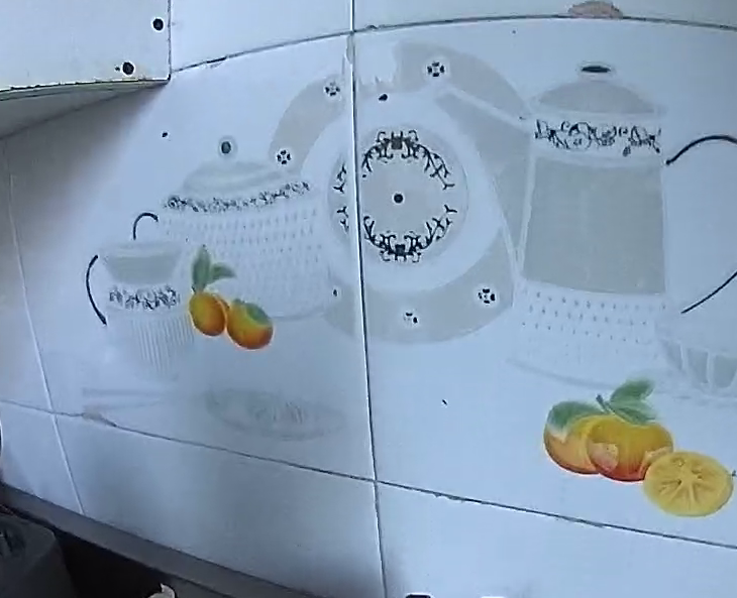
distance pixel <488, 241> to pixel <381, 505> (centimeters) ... 17.5
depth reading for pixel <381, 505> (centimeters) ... 36.1
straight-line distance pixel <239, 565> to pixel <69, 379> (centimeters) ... 21.3
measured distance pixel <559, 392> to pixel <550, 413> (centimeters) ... 1.3
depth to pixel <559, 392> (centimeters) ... 29.1
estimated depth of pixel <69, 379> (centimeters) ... 48.1
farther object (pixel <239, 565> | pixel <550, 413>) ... pixel <239, 565>
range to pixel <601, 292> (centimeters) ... 27.1
